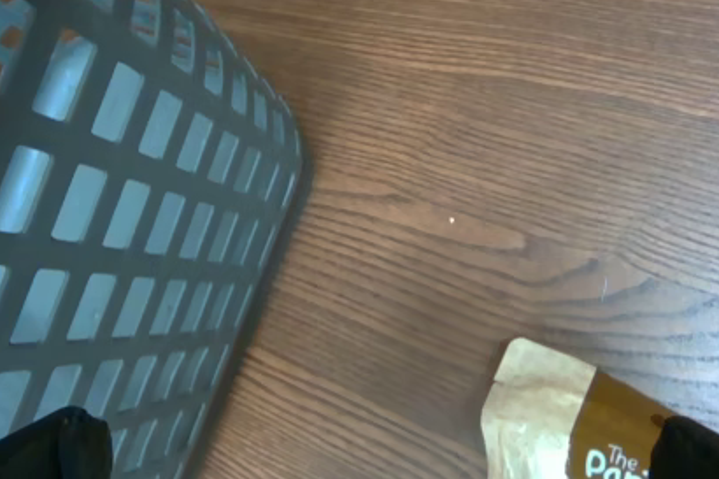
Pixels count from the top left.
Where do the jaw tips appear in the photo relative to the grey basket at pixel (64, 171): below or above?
below

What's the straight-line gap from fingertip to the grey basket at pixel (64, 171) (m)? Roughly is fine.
approx. 0.14 m

